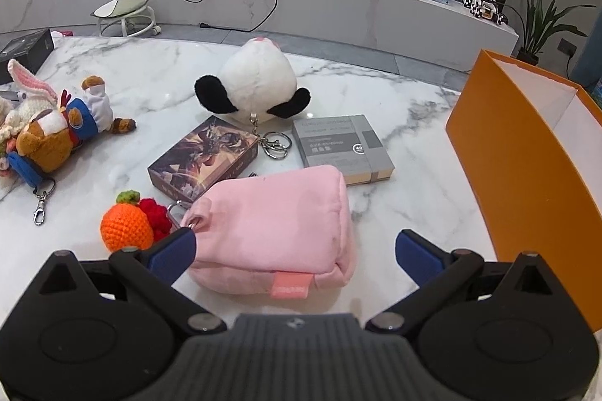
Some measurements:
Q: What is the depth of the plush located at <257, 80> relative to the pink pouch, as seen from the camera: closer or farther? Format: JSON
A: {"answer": "farther"}
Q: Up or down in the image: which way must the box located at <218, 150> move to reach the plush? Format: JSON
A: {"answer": "up"}
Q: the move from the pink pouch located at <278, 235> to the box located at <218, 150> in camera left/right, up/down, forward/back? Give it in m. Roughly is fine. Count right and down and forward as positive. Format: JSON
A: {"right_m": -0.06, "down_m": -0.05, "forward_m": 0.08}
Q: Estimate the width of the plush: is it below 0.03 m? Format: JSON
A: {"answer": false}
